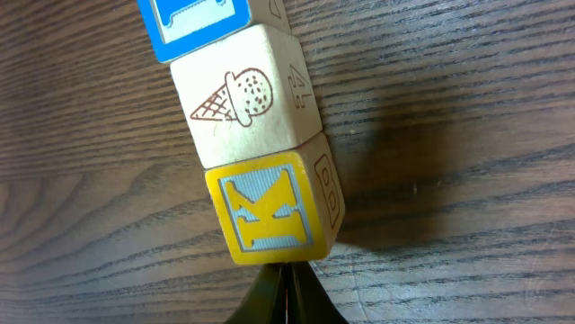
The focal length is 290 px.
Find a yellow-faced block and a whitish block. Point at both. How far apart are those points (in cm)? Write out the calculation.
Yellow-faced block: at (276, 190), depth: about 7.7 cm
Whitish block: at (243, 82), depth: about 7.3 cm
Offset in the image plane: about 2.9 cm
Depth offset = 7.7 - 7.3 = 0.4 cm
Straight-line distance = sqrt(offset in the image plane^2 + depth offset^2) = sqrt(2.9^2 + 0.4^2) = 2.9 cm
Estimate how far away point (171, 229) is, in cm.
13.5
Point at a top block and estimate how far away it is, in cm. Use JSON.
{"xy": [189, 23], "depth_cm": 7.4}
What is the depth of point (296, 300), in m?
0.07
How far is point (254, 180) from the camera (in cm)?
7.8
